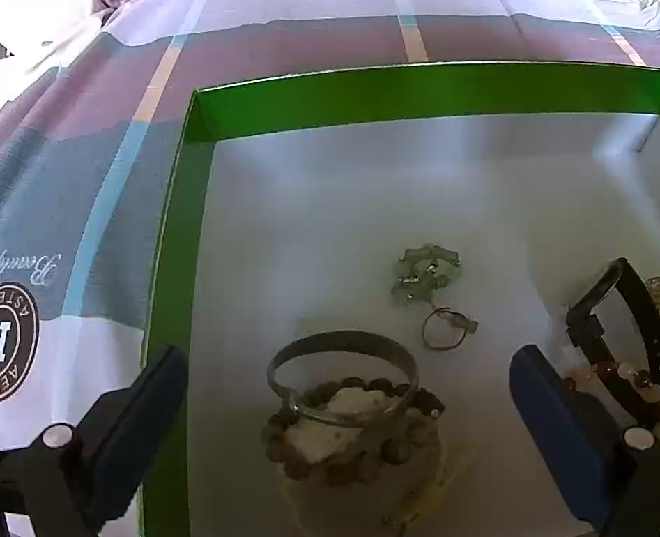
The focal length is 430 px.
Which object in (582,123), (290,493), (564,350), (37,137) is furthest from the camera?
(37,137)

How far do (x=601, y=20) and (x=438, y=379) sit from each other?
380 millimetres

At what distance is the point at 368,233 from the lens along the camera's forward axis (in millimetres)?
218

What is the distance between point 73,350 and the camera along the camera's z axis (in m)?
0.196

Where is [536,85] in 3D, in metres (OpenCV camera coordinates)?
(0.103, -0.090, 0.182)

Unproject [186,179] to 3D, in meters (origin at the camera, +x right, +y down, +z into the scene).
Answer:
(-0.060, -0.036, 0.168)

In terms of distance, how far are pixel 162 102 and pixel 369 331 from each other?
0.229 m

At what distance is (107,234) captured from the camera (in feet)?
0.761

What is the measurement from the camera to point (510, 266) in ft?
0.660

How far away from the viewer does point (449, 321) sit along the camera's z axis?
0.630 ft

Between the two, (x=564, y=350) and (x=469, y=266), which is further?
(x=469, y=266)

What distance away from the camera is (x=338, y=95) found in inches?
7.39

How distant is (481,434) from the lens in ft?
0.546

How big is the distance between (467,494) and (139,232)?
0.711 feet

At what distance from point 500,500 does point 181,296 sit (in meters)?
0.154

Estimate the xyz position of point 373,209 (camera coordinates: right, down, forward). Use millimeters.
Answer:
(23, -31, 224)

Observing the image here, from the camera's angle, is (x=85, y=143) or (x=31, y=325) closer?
(x=31, y=325)

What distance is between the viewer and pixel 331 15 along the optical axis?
1.072ft

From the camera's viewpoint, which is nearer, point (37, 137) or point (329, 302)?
point (329, 302)

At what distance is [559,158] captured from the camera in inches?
8.87

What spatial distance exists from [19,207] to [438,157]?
11.58 inches

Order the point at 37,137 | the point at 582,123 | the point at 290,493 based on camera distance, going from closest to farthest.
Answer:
the point at 290,493
the point at 582,123
the point at 37,137

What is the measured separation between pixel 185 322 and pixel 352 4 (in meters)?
0.322
